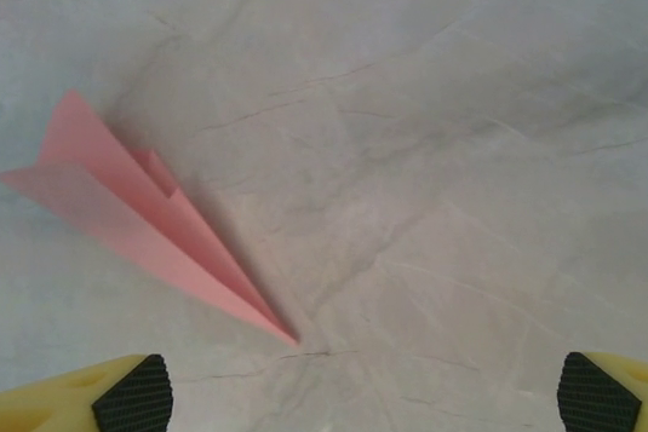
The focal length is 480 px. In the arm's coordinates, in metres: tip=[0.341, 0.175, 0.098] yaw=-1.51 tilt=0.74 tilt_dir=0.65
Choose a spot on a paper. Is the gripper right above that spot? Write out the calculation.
Paper: pixel (118, 194)
Spot straight below the gripper: (475, 325)
Offset right in the image: about -0.198 m
Offset up in the image: about 0.063 m
Image right, in the arm's axes = (cos(yaw), sin(yaw)) = (cos(-1.51), sin(-1.51)) = (0.061, -0.998)
Image up, in the arm's axes = (-sin(yaw), cos(yaw)) = (0.998, 0.061)
Move = offset right * image right + offset up * image up = -0.198 * (0.061, -0.998) + 0.063 * (0.998, 0.061) = (0.051, 0.201) m
New position = tip + move = (0.341, 0.175) + (0.051, 0.201) = (0.392, 0.376) m
Distance to move = sqrt(0.051^2 + 0.201^2) = 0.207 m
Lined up (within 0.02 m)? 0.207 >= 0.02, so no
